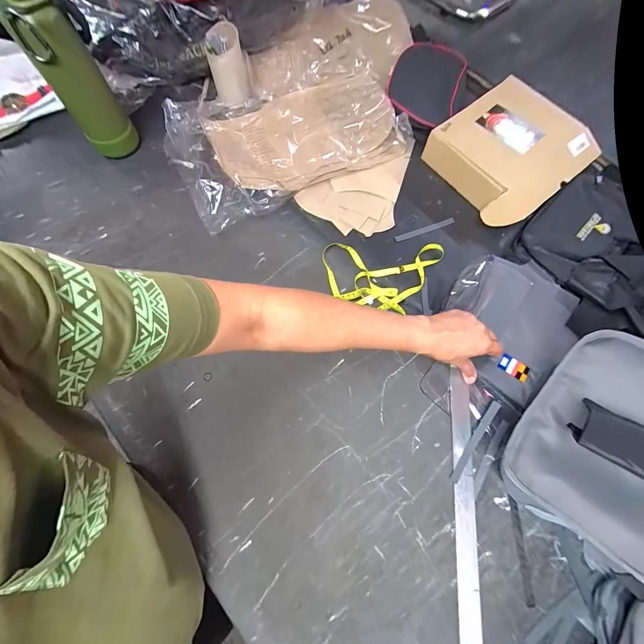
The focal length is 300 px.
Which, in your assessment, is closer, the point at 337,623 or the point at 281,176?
the point at 337,623

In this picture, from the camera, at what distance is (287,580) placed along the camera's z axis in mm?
419

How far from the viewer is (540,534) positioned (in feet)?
1.465

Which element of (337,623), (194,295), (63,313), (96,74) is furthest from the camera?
(96,74)

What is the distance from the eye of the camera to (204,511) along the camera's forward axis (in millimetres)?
442

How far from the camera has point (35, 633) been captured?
0.676 ft

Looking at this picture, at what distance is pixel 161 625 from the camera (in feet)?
0.891

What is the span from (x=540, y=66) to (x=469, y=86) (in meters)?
0.228

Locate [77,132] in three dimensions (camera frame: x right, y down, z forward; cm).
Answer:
(-57.3, -44.5, 70.3)

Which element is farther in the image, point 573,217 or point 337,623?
point 573,217

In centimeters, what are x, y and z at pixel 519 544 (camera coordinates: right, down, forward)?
(29.1, 32.8, 44.1)

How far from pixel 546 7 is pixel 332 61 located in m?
0.757

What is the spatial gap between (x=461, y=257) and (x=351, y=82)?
1.783 ft

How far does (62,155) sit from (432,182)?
0.852 m

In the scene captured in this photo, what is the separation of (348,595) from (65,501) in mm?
396

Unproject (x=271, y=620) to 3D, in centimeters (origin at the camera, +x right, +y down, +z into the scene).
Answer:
(-6.8, 40.2, 40.2)

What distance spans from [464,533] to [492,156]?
2.353 feet

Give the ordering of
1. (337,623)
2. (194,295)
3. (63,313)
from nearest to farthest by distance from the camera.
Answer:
(63,313)
(194,295)
(337,623)

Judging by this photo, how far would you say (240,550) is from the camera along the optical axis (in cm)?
42.8

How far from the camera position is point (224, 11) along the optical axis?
0.687 meters

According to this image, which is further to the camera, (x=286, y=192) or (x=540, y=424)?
(x=286, y=192)

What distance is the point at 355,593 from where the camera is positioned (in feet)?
1.366

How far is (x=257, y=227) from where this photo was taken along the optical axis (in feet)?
1.955
